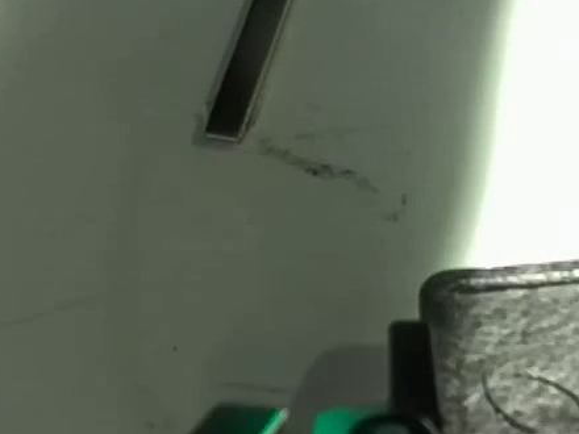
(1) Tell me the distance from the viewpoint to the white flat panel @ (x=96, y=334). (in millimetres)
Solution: 217
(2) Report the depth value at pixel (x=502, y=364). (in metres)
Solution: 0.16
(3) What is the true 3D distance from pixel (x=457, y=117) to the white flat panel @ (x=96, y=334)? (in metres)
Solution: 0.10
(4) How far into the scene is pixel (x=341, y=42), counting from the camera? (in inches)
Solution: 10
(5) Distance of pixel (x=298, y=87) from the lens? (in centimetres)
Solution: 25
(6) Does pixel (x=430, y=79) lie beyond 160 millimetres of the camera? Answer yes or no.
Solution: yes
